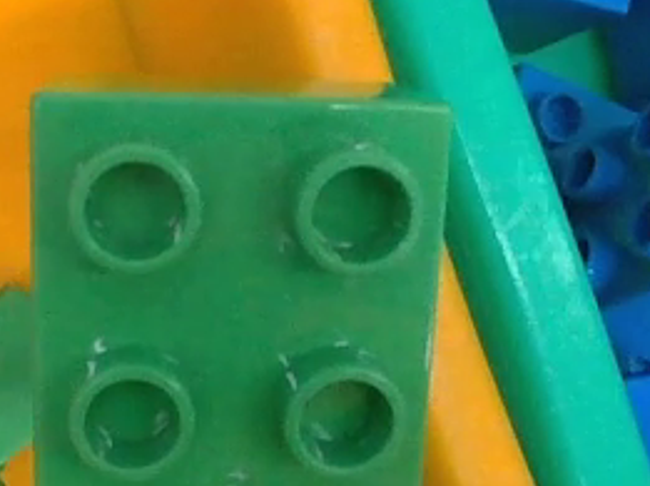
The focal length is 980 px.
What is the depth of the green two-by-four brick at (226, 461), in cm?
7.9
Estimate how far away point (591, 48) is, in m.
0.188
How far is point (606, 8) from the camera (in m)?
0.159
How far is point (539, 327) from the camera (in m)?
0.105
